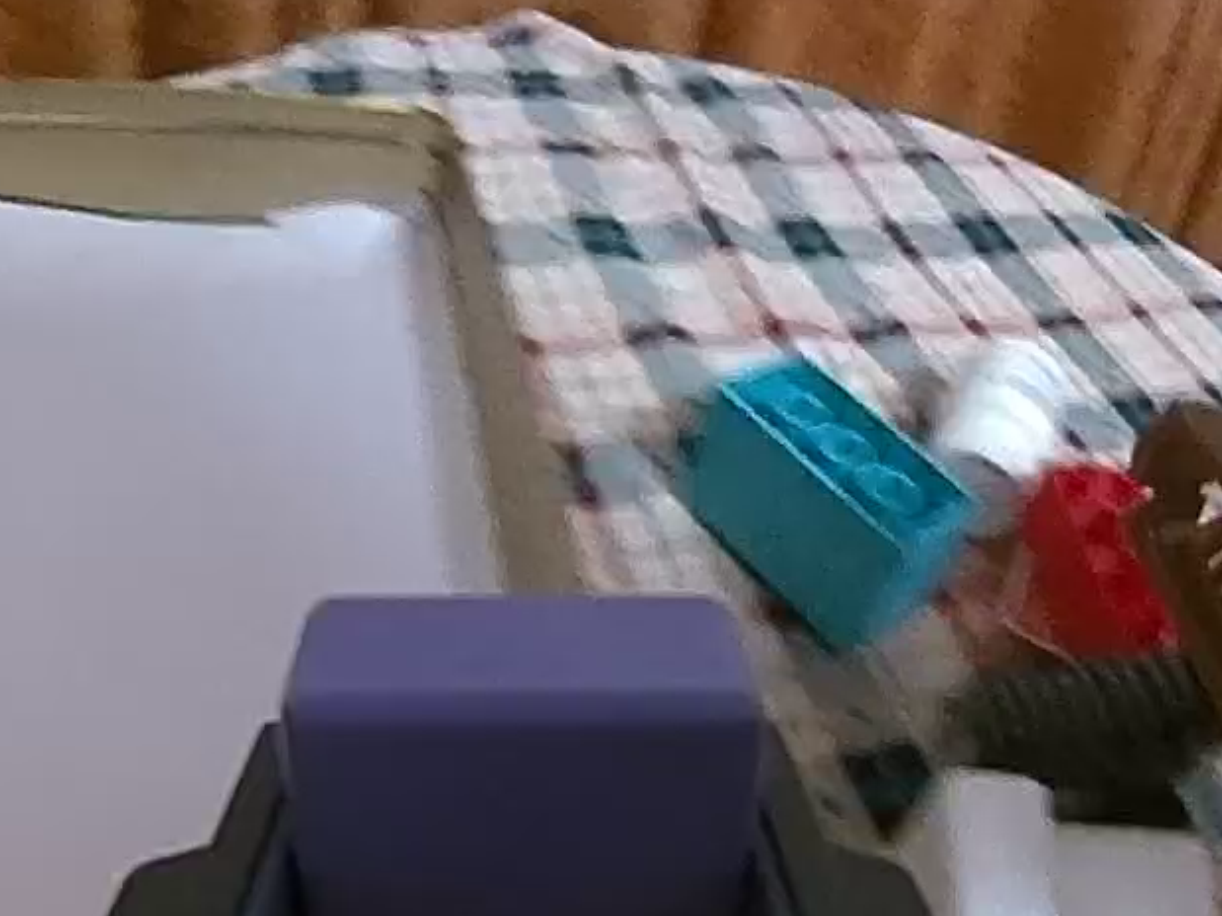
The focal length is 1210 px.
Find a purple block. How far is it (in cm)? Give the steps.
Pixel: (522, 792)
Endpoints: (287, 811), (755, 811)
Apparent size = 755 - 287 = 468 px
Actual size: about 3.8 cm
Depth = focal length * actual size / apparent size = 1210 * 3.8 / 468 = 9.8 cm
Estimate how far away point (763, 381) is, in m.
0.292
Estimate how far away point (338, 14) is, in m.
0.640
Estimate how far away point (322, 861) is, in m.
0.096
